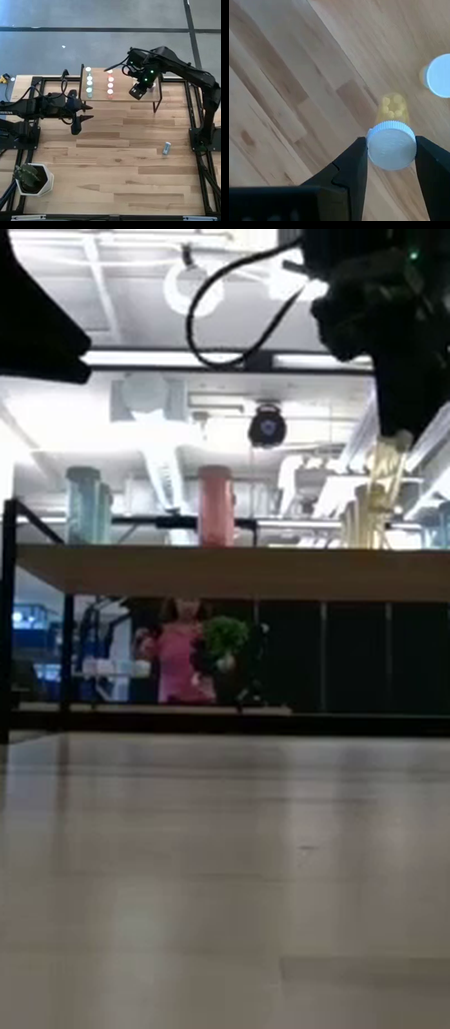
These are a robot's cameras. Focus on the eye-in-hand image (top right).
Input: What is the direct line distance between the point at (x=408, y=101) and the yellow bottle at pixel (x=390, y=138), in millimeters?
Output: 92
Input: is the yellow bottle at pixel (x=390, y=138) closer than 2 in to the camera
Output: No.
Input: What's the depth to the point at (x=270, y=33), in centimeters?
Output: 35.7
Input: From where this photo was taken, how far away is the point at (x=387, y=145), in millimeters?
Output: 97
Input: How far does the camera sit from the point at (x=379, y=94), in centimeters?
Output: 18.2
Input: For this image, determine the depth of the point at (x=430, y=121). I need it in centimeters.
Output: 17.3
